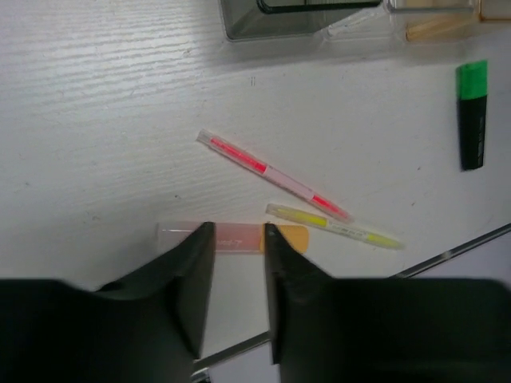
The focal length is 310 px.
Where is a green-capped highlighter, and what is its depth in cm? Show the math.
Position in the image: (471, 75)
Endpoints: (472, 63), (472, 169)
Size in pixels = 169 - 63 = 106 px
Real size ~ 10.3 cm
Distance from the camera = focal length * real size / size in pixels = 310 * 10.3 / 106 = 30.1 cm
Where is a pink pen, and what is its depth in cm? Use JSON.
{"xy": [213, 141], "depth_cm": 21.9}
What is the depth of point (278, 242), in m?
0.113
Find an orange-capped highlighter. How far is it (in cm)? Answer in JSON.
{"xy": [235, 237], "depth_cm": 23.4}
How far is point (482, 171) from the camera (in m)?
0.340
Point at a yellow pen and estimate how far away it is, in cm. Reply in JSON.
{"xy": [291, 215], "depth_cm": 25.2}
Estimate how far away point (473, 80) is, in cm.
29.3
